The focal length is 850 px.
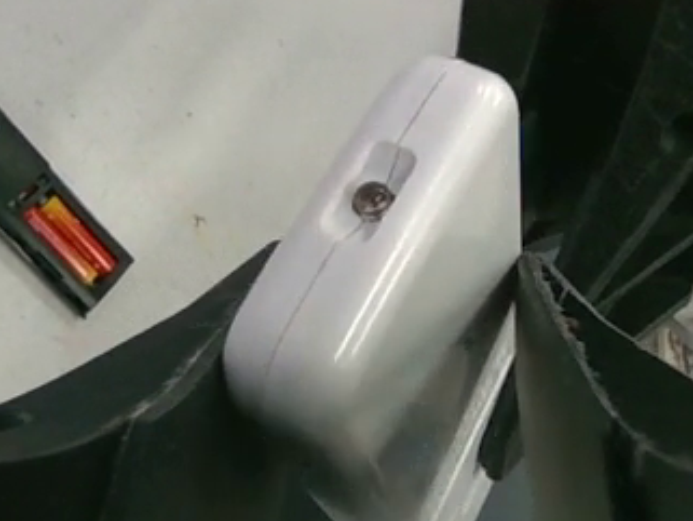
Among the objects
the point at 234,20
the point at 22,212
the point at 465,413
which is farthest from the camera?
the point at 234,20

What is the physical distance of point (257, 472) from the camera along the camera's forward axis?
123 millimetres

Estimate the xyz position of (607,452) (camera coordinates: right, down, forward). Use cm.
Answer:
(2.2, 1.6, 7.2)

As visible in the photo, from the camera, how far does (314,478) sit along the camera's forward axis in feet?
0.386

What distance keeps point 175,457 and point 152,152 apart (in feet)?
1.260

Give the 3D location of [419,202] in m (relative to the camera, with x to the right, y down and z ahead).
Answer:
(0.009, -0.007, 0.107)

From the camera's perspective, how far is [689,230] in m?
0.194

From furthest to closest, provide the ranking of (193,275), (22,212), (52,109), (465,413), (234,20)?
1. (234,20)
2. (193,275)
3. (52,109)
4. (22,212)
5. (465,413)

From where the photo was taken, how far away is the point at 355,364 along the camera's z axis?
10.1 centimetres

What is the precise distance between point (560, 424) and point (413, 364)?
0.077ft

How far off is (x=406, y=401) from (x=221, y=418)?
27 mm

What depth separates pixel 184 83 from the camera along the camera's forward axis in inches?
18.94

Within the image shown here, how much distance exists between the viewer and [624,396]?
8.3 centimetres

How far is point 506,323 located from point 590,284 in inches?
1.27

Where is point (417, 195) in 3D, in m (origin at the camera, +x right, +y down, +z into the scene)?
(0.009, -0.008, 0.107)

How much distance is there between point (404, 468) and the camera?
0.128 m

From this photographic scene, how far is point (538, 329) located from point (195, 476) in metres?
0.050

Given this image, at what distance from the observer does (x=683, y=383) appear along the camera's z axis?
3.42 inches

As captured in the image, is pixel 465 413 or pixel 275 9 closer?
pixel 465 413

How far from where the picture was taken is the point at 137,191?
0.443 metres

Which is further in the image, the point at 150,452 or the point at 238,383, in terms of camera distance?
the point at 238,383

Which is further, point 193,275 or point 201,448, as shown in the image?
point 193,275

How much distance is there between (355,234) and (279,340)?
0.62 inches
